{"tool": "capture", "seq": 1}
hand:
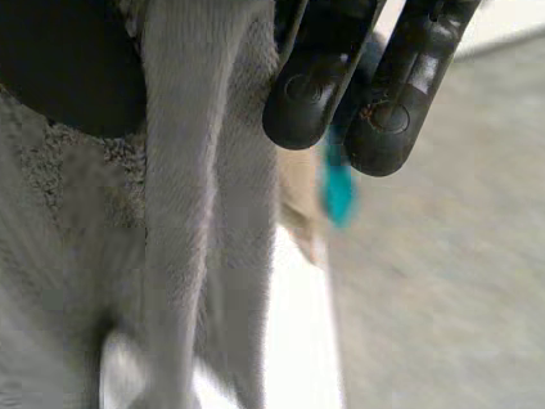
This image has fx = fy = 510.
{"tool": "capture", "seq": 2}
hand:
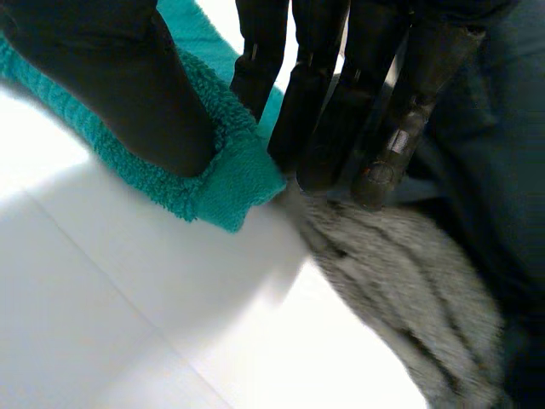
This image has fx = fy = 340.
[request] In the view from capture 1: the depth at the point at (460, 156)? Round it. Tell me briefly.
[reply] 78 cm from the camera.
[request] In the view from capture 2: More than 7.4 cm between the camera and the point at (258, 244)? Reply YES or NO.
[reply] YES
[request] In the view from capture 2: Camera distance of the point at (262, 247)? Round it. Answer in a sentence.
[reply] It's about 17 cm away.
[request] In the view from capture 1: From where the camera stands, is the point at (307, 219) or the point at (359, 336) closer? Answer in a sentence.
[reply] The point at (307, 219) is the nearer one.
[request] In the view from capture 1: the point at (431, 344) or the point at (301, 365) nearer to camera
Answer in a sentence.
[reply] That's the point at (301, 365).
